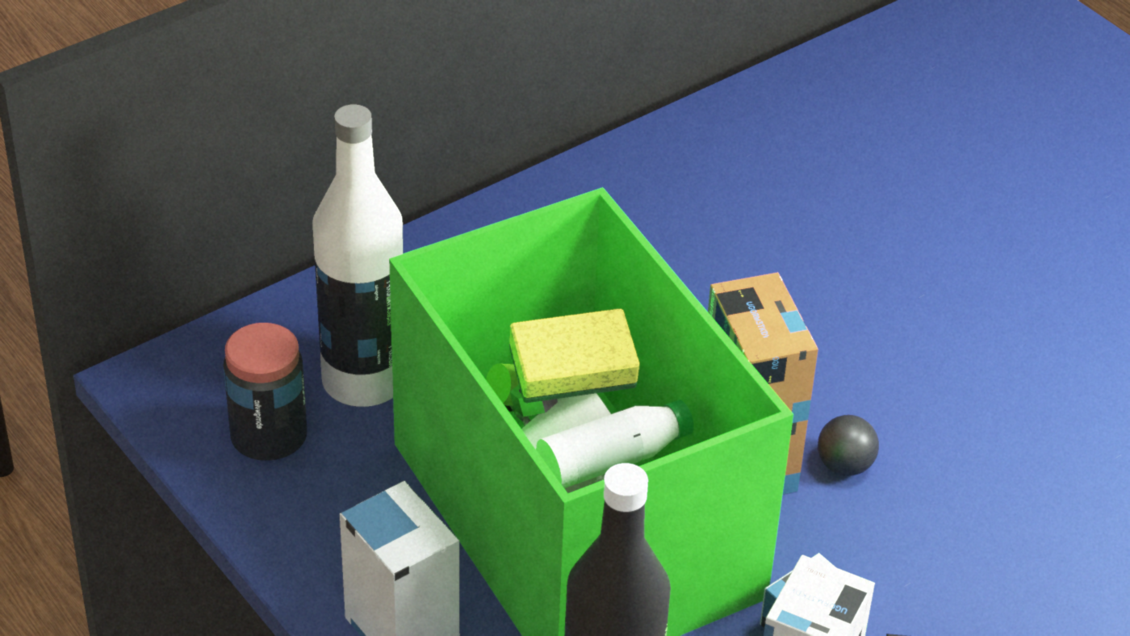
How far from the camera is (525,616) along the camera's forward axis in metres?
1.905

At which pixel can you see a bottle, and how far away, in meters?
(619, 568), 1.685 meters

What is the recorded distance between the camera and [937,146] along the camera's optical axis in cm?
240.4

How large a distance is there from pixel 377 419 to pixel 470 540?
183mm

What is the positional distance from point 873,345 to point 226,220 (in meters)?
0.609

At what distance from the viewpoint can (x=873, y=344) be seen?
2.191 m

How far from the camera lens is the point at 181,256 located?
2165 millimetres

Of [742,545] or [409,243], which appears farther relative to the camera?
[409,243]

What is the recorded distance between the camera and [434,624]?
1.880 meters

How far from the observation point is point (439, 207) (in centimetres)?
235.1

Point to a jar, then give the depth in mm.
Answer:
[265, 391], 1996 mm

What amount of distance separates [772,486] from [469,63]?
1.968 ft

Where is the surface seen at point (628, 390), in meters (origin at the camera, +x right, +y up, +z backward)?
(0.056, -0.063, -2.076)

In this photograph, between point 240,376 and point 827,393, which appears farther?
point 827,393

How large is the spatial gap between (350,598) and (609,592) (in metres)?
0.298

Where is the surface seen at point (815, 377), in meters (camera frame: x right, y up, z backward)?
(0.229, -0.054, -2.157)

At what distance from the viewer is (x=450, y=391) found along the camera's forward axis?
1895mm

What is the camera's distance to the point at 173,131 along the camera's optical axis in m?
2.069

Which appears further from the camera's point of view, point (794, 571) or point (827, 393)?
point (827, 393)
